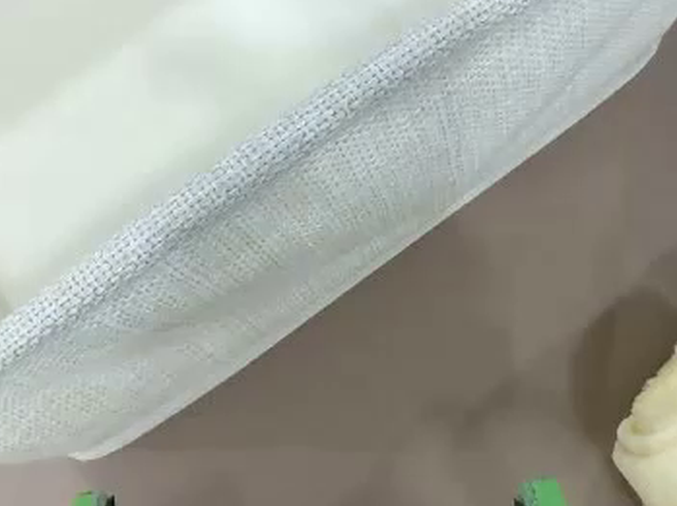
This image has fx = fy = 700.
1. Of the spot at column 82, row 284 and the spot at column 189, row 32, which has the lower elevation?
the spot at column 189, row 32
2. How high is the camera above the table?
24.1 centimeters
